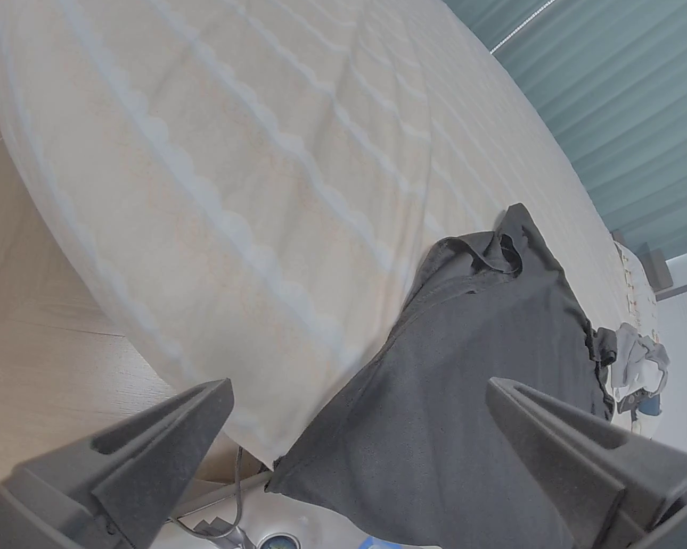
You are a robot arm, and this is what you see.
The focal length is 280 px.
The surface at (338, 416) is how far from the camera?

152 mm

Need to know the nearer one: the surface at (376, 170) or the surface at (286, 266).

the surface at (286, 266)

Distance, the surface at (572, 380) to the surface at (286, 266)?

438 mm

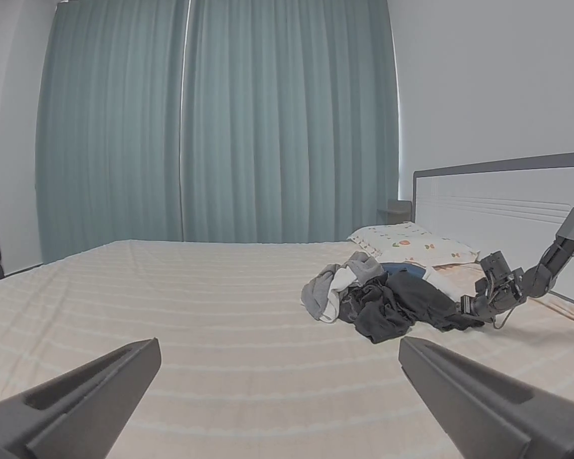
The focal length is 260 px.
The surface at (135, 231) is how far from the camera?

2003 mm

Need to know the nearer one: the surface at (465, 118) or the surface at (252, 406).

the surface at (252, 406)

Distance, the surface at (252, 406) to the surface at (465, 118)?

1412 mm

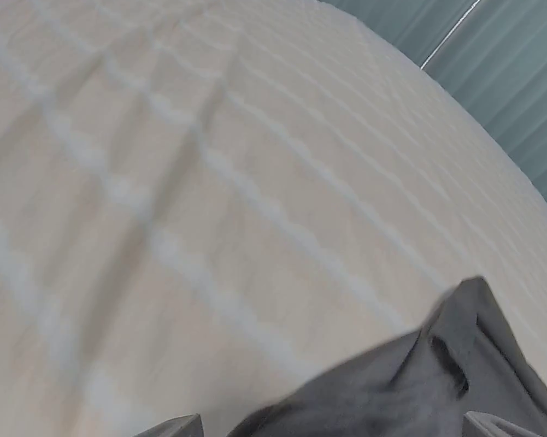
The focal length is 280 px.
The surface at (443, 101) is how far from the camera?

762 mm

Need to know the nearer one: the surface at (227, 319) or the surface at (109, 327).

the surface at (109, 327)

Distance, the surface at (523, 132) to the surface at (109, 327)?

1585 mm

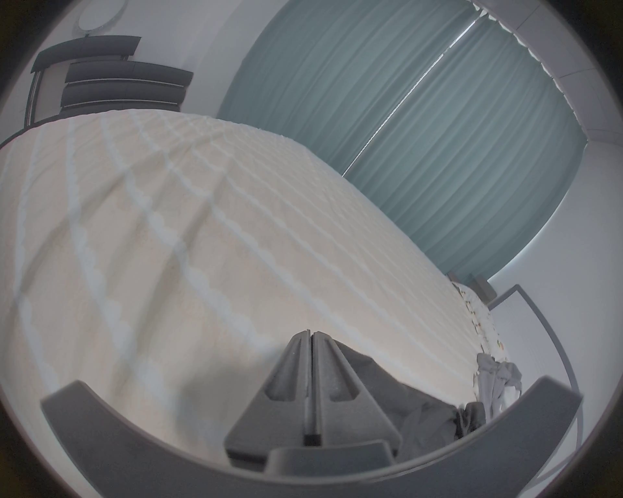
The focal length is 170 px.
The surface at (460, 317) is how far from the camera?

593 mm

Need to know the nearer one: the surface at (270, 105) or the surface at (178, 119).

the surface at (178, 119)

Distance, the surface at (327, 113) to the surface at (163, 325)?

1629 mm

